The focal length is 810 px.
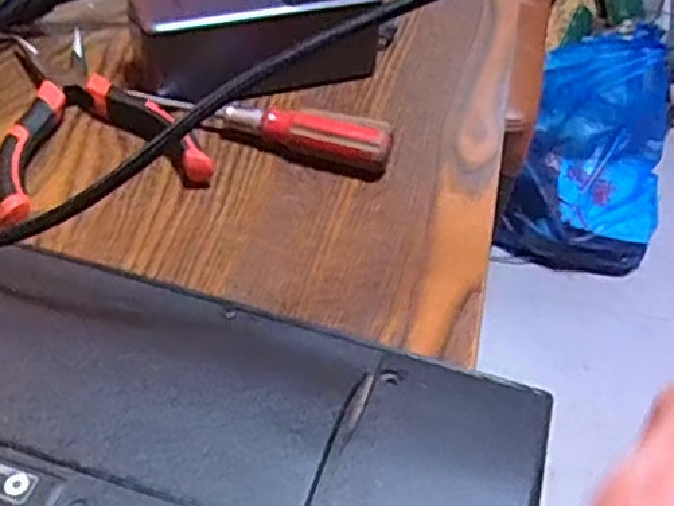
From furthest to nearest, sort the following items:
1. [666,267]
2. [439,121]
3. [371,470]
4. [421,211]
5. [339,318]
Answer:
[666,267] > [439,121] > [421,211] > [339,318] > [371,470]

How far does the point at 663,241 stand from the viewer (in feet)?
4.98

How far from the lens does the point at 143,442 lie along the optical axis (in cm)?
23.7

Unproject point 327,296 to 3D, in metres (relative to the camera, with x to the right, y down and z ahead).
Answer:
(-0.004, 0.018, 0.341)

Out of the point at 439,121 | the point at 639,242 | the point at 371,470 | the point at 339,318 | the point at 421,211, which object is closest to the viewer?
the point at 371,470

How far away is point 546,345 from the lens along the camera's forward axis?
50.19 inches

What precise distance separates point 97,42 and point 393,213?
213 millimetres

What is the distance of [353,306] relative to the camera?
1.107 feet

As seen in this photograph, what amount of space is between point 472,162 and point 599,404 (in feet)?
3.05

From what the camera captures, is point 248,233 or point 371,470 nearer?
point 371,470

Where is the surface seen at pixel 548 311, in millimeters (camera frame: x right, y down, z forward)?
(339, 94, 1303)

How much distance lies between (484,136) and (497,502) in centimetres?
23.7

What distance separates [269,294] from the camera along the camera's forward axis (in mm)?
338

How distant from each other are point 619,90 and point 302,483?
116.6 centimetres

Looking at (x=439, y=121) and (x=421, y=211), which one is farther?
(x=439, y=121)

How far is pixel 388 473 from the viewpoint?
0.23 meters

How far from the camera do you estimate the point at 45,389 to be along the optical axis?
0.25 meters

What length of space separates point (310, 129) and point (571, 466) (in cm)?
93.8

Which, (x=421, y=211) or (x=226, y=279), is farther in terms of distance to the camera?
(x=421, y=211)

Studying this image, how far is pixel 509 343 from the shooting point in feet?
4.12

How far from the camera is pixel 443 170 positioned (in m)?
0.40

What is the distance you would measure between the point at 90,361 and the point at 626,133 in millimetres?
1177

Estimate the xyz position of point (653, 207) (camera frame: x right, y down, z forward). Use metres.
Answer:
(0.517, -0.074, 1.326)
